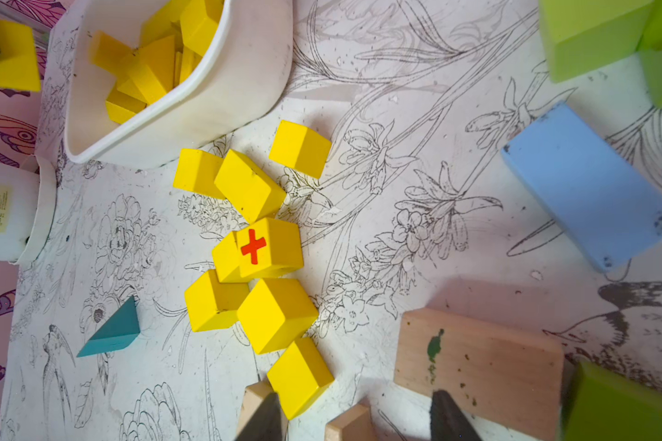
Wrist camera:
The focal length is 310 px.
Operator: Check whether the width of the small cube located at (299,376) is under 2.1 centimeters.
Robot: No.
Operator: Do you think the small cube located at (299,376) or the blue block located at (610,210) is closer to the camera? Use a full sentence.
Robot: Of the small cube located at (299,376) and the blue block located at (610,210), the one in front from the camera's view is the blue block.
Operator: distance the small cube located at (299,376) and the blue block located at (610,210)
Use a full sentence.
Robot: The distance of the small cube located at (299,376) from the blue block located at (610,210) is about 16.6 centimeters.
